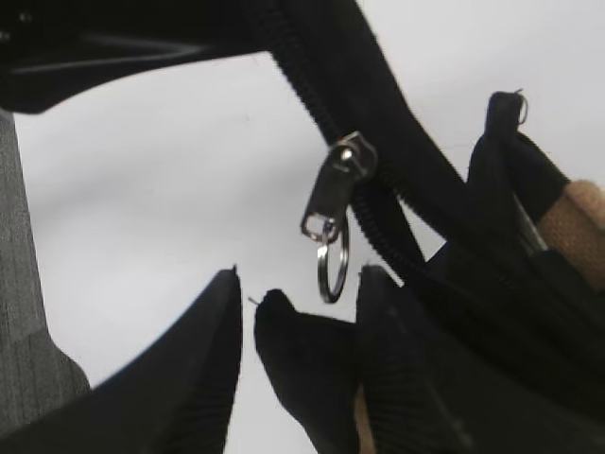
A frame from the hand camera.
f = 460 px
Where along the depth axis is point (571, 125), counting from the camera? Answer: 12.6 inches
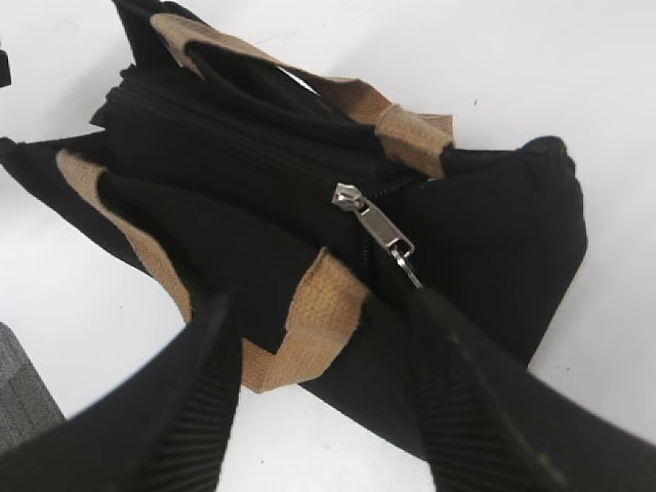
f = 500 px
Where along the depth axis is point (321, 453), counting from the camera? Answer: 12.7 inches
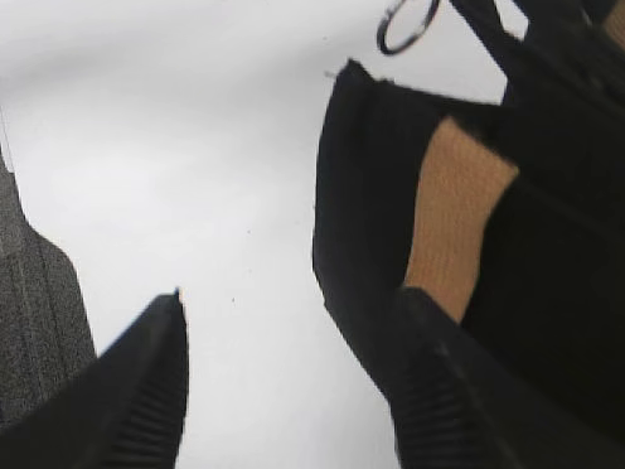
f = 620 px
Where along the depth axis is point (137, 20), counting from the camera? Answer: 18.1 inches
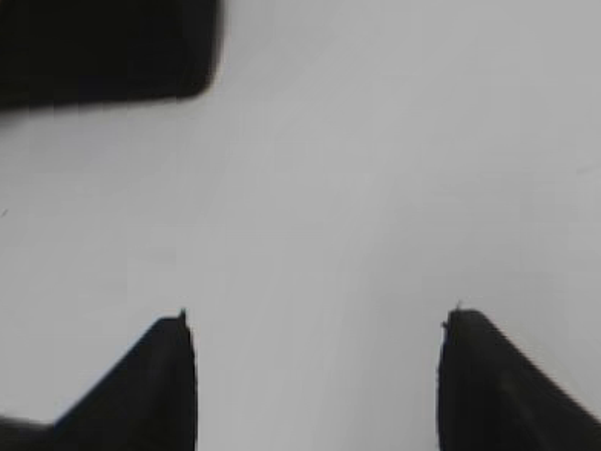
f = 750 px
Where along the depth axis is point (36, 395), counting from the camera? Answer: 13.3 inches
